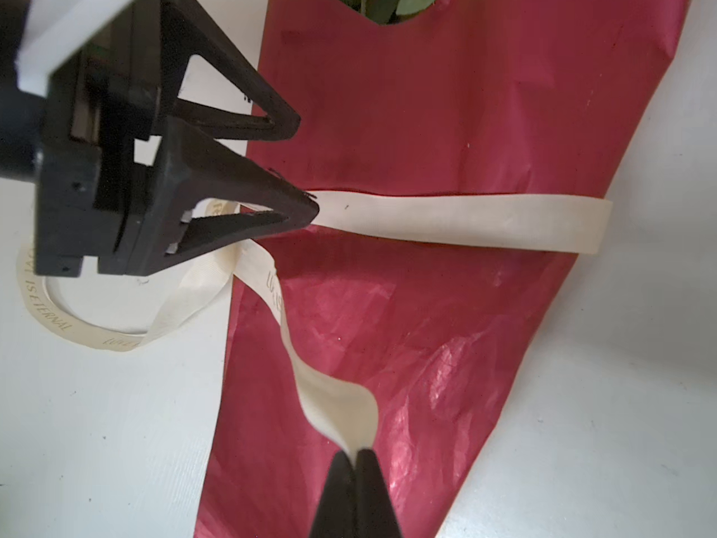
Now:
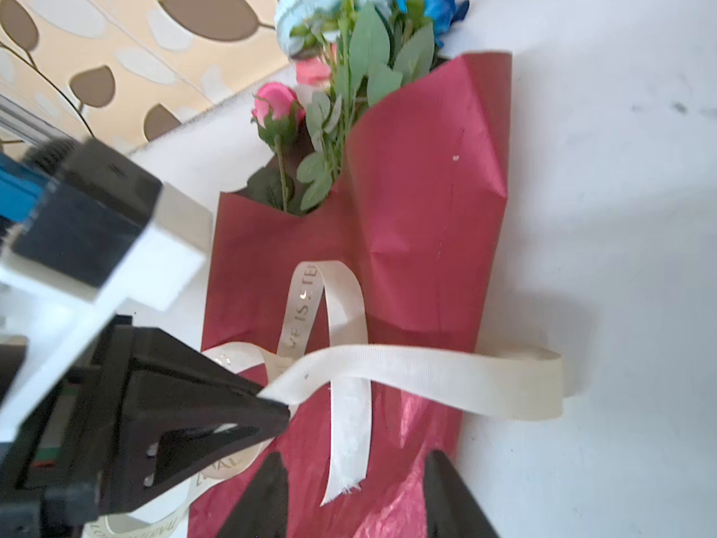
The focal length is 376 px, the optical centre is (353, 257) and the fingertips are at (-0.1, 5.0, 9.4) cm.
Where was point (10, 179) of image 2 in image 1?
out of view
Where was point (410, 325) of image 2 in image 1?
[538, 173]
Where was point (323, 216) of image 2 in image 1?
[420, 30]
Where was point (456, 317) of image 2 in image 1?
[589, 175]
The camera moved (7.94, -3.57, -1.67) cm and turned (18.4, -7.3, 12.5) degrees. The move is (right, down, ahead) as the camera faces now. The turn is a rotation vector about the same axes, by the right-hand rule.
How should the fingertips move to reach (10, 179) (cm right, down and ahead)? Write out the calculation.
In image 1: out of view, so can't triangulate
Depth: about 11.0 cm
Right of the camera: about -10.1 cm
Down from the camera: about -2.1 cm
Offset = (right, down, depth) - fingertips = (-10.1, -2.1, 11.0) - (-0.1, 5.0, 9.4) = (-10.0, -7.1, 1.6) cm
Between the fingers? no
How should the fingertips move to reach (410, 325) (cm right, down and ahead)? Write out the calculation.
In image 1: (538, 173)
Lens distortion: small
With the camera's turn undone = (538, 173) rotated by (-18.4, 7.3, -12.5) degrees = (583, 248)
Shift in x = 583 - 410 = 173 px
Pixels from centre = 583 - 353 = 230 px
Depth = (focal length * move right - pixels from centre * move ahead) / shift = (376 * 7.94 - 230 * (-1.67)) / 173 = (2985.44 - (-384.1)) / 173 = 3369.54 / 173 = 19.5 cm
Right of the camera: about 2.9 cm
Down from the camera: about 3.3 cm
Offset = (right, down, depth) - fingertips = (2.9, 3.3, 19.5) - (-0.1, 5.0, 9.4) = (3.0, -1.7, 10.1) cm
Between the fingers? no
